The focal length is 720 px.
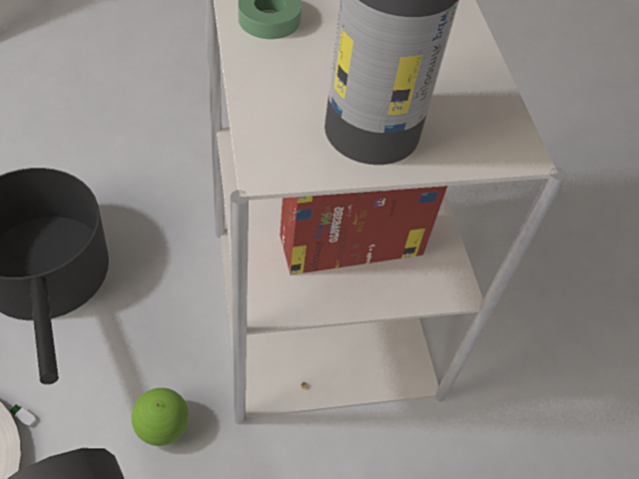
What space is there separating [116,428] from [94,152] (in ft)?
1.676

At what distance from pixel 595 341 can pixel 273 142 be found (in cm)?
69.3

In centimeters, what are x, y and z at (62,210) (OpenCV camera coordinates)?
(-40.9, -4.7, 113.7)

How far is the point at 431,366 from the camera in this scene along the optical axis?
1.051m

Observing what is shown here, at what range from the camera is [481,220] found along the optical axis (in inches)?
48.43

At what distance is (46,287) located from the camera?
3.119 ft

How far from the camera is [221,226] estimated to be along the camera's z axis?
1.136 metres

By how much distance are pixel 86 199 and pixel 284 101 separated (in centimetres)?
51.8

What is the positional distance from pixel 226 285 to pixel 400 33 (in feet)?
2.122

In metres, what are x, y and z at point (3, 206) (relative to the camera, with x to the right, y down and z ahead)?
(-0.483, -0.051, 1.089)

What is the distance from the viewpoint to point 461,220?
4.023 feet

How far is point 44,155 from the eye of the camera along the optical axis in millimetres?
1231

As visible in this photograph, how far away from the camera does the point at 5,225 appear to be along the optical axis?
3.663 feet

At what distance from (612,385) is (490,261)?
0.256 meters

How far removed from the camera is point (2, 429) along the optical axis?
3.041 ft

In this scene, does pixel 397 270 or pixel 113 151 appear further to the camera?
pixel 113 151

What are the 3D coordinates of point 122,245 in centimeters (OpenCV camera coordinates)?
(-31.2, 1.0, 113.4)

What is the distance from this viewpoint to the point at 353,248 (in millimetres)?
829

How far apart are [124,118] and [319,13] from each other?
2.113 ft
